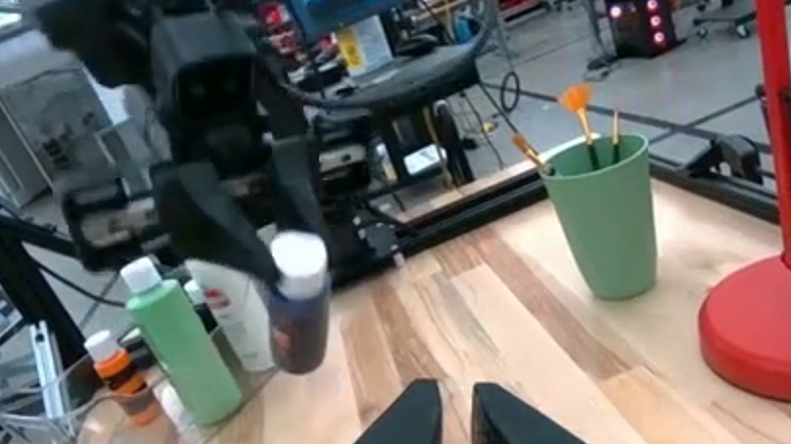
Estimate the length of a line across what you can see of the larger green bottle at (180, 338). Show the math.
Actual span ≈ 4.9 cm
Endpoints: (155, 354), (202, 326)
Apparent span = √((202 − 155)² + (354 − 326)²) = 55 px
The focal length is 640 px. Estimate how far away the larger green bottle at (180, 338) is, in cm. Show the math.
Distance from the camera = focal length × actual span ÷ apparent span = 640 × 4.9 ÷ 55 = 57.0 cm
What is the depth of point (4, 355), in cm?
305.4
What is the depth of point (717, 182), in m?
0.638
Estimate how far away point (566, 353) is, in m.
0.509
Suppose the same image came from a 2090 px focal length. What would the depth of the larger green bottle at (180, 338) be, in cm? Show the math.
Distance from the camera = focal length × actual span ÷ apparent span = 2090 × 4.9 ÷ 55 = 186.2 cm
